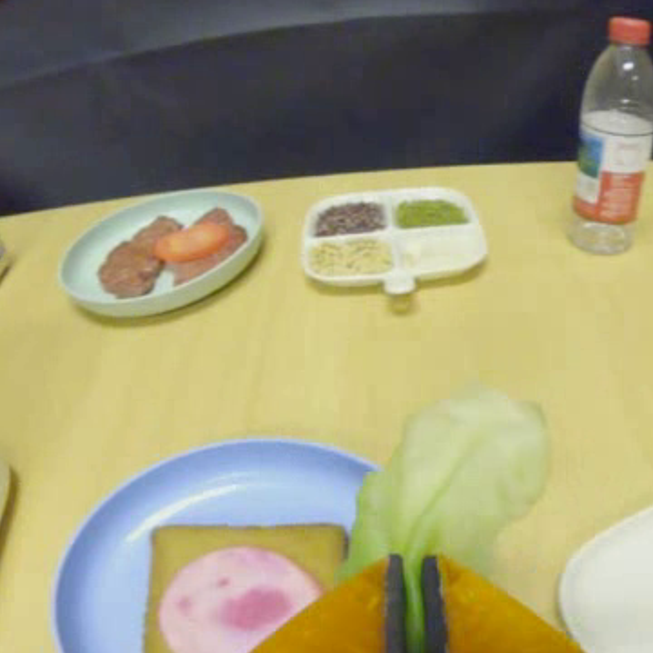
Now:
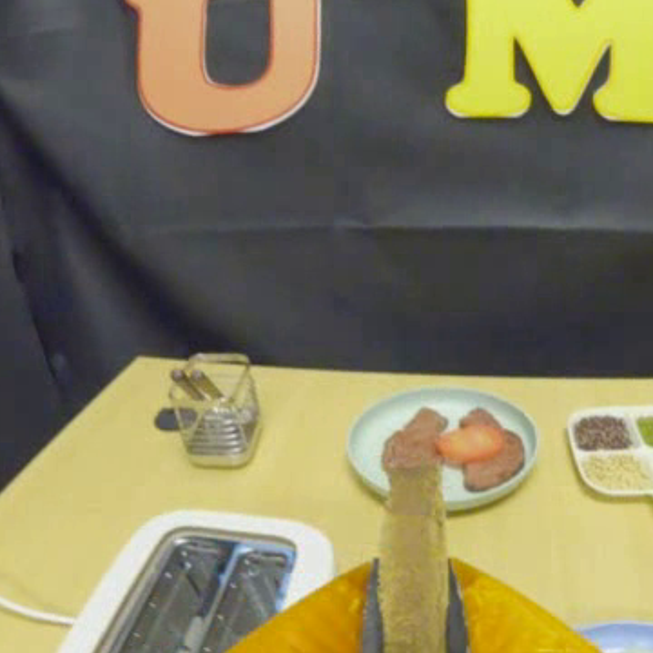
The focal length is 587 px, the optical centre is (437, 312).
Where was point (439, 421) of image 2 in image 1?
[171, 227]
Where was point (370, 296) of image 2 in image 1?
[135, 128]
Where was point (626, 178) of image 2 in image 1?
out of view
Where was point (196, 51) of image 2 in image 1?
out of view
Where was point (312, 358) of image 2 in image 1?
[94, 203]
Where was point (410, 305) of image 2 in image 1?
[175, 130]
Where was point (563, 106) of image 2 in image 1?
out of view
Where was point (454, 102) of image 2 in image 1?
out of view
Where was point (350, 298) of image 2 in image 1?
[117, 133]
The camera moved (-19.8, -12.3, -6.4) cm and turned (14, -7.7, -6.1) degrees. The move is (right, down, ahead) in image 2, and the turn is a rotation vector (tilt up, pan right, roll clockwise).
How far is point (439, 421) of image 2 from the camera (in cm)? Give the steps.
Match in image 1: (171, 227)
Lens distortion: too large to triangulate
Depth ≈ 65.7 cm
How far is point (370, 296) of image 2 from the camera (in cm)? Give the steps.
Match in image 1: (135, 128)
Lens distortion: too large to triangulate
Depth ≈ 87.2 cm
